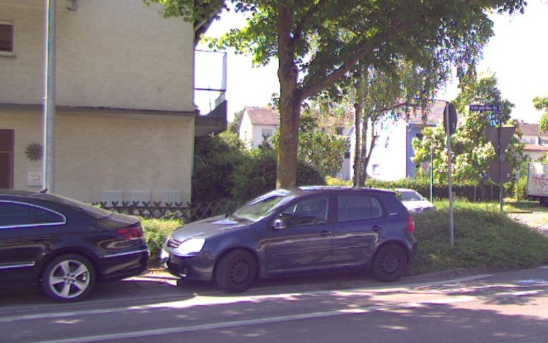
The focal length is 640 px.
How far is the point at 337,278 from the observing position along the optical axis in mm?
10249

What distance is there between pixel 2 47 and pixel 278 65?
1097 centimetres

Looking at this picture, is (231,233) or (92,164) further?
(92,164)

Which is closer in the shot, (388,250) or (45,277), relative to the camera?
(45,277)

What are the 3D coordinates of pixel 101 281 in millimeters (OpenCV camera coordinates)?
(-2428, 1523, 9768)

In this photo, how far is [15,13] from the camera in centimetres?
1802

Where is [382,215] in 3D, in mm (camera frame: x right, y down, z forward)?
(1786, 697, 10371)

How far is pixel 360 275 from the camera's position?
10.5m

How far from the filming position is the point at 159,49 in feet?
61.8

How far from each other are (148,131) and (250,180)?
12.4 ft

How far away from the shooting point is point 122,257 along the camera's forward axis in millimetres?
9190

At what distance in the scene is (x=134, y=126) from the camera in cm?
1869

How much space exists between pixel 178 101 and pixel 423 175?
3433 centimetres

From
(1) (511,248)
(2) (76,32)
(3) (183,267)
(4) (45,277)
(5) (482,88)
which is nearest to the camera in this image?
(4) (45,277)

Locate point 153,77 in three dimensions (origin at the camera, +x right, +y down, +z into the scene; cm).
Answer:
(-328, -254, 1880)

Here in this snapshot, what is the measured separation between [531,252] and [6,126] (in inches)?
533

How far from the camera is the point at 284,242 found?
9688 millimetres

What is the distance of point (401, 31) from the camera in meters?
11.4

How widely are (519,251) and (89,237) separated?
7.95 m

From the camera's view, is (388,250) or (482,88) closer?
(388,250)

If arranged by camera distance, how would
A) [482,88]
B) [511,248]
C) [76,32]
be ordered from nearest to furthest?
[511,248] < [76,32] < [482,88]

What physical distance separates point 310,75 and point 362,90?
328 inches

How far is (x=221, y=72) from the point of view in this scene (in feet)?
66.5
